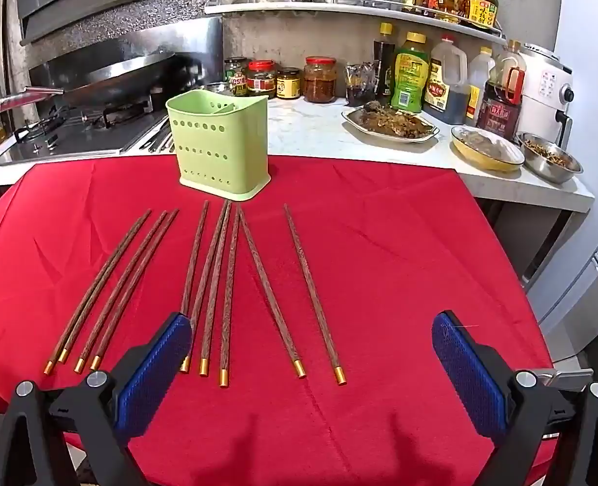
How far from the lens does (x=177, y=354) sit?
3.75 inches

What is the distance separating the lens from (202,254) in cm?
34.5

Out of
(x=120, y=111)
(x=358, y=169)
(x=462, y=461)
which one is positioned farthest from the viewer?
(x=120, y=111)

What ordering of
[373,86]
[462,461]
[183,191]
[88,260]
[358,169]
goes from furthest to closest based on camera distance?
[373,86], [358,169], [183,191], [88,260], [462,461]

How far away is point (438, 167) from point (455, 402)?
1.422ft

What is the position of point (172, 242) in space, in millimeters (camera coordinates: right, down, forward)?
(-161, 0, 359)

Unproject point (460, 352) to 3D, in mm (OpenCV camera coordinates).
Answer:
(52, 36, 84)

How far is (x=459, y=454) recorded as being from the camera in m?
0.18

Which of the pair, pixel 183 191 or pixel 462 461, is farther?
pixel 183 191

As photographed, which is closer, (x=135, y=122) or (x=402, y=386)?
(x=402, y=386)

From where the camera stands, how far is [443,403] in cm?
21.5

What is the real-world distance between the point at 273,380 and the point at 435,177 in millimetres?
427

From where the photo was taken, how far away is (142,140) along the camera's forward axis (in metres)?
0.60

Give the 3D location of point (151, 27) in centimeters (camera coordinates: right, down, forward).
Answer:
(-48.1, -67.7, 68.9)

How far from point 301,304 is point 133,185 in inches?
14.29

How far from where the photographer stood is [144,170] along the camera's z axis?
490 mm

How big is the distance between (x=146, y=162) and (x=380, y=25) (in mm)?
714

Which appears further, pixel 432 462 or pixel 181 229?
pixel 181 229

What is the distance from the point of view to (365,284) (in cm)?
31.5

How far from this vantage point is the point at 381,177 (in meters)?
0.47

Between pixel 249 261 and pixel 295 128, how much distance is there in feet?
1.34

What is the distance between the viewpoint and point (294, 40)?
731 millimetres

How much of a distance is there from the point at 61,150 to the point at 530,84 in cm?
123.4
